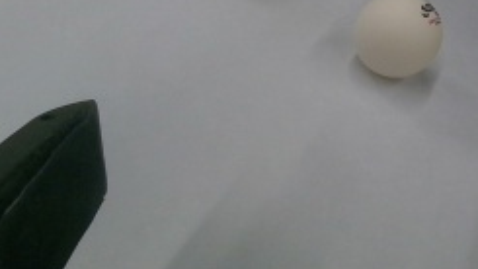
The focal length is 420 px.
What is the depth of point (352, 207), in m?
0.152
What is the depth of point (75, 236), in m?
0.070
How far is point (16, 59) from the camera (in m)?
0.189
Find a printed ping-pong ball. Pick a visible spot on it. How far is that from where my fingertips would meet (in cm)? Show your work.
Where the fingertips would meet: at (294, 114), depth ≈ 11.2 cm
Printed ping-pong ball: at (397, 30), depth ≈ 18.1 cm
Forward = object depth - fingertip depth = 18.1 - 11.2 = 6.9 cm
Right of the fingertips ≈ 5.1 cm
Down from the fingertips ≈ -3.2 cm
Distance = √(forward² + right² + down²) = √(6.9² + 5.1² + (-3.2)²) = 9.2 cm
